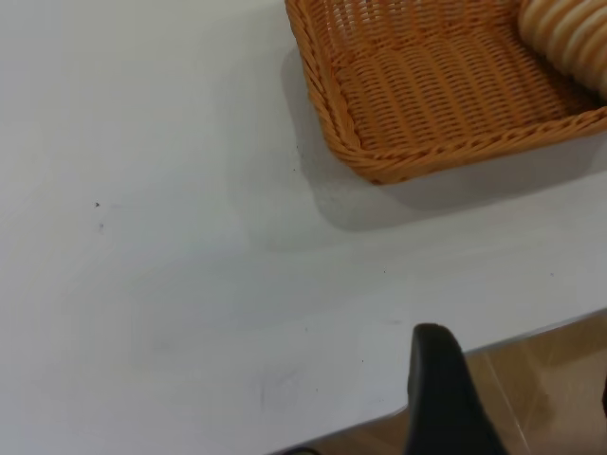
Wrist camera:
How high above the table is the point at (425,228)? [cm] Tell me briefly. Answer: Its height is 0.0 centimetres.
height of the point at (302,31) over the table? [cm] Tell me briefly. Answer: Its height is 9.3 centimetres.
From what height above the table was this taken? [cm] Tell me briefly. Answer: The camera is at 42.9 centimetres.
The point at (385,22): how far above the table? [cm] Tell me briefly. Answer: It's 3.2 centimetres up.
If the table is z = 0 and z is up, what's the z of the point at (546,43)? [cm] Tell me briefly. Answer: Its height is 4.1 centimetres.
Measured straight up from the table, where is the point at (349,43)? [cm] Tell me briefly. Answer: It's 2.3 centimetres up.
